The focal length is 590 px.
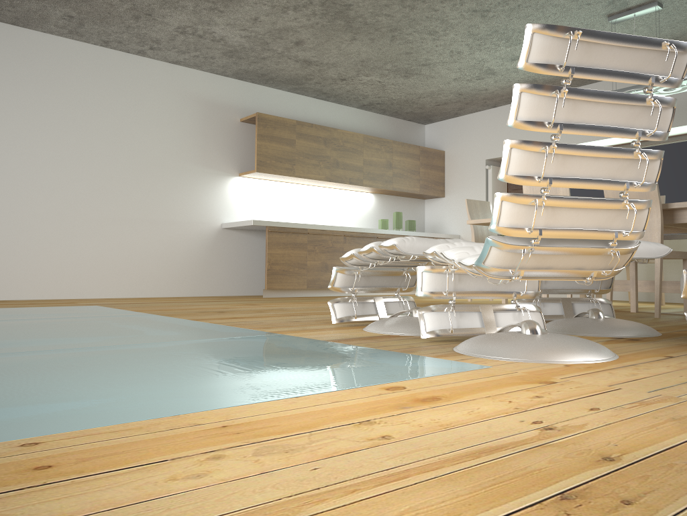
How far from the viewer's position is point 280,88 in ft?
23.2

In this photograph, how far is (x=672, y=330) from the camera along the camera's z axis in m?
2.94

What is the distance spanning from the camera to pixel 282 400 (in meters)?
1.26

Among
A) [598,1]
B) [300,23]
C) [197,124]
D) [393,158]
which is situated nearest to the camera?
[598,1]

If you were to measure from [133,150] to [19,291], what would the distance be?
1.71 metres

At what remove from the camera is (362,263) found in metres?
2.93

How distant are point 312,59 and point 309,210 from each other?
1945mm

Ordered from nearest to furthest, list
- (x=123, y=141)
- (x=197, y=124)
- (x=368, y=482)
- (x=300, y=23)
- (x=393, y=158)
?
(x=368, y=482), (x=300, y=23), (x=123, y=141), (x=197, y=124), (x=393, y=158)

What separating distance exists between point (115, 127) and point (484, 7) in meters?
3.63

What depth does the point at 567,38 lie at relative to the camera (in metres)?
1.66

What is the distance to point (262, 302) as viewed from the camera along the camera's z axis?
524 cm

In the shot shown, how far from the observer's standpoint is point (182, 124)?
20.7ft

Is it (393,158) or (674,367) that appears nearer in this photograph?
(674,367)

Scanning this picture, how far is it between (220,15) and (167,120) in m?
1.53

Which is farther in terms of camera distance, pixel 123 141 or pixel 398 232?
pixel 398 232

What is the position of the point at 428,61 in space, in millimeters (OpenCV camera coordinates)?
(874, -1838, 6128)

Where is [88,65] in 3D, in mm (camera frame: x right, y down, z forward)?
(-2458, -1679, 5726)

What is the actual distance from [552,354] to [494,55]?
4721mm

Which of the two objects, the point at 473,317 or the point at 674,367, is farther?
the point at 473,317

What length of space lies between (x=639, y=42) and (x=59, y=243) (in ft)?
17.0

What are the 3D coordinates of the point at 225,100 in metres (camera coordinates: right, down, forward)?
(-1.32, -1.56, 6.66)

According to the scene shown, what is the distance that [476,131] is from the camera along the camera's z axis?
8.03 meters

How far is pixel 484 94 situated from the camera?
7.23 meters
